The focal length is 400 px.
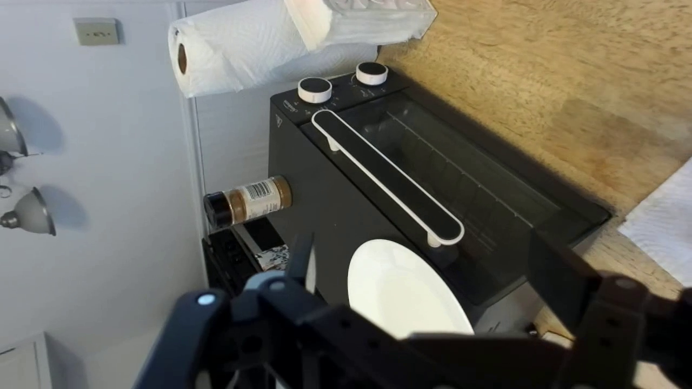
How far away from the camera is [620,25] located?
0.349 m

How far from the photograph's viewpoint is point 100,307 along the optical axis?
188.5 centimetres

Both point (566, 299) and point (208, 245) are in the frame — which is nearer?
point (566, 299)

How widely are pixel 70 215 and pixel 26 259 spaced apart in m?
0.243

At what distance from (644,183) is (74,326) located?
2.262 m

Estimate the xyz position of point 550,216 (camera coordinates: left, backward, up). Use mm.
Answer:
(-183, -360, -18)

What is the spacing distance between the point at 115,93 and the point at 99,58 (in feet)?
0.405

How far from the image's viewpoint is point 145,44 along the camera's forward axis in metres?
1.356

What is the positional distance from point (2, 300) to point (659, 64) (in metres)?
2.138

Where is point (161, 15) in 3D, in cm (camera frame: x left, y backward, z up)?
(63.1, -133.8, 61.4)

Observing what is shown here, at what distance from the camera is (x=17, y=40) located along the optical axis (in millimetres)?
1176

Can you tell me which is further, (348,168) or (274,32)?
(274,32)

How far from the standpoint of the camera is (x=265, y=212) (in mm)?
491

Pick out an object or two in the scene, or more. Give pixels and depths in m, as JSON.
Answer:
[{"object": "spice jar", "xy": [261, 196], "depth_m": 0.483}]

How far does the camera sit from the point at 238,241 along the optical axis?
6.292 ft

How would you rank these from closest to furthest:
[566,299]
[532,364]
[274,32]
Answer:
[532,364]
[566,299]
[274,32]

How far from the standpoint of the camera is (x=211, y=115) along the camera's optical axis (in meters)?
1.613

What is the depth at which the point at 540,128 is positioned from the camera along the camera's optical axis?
435 mm
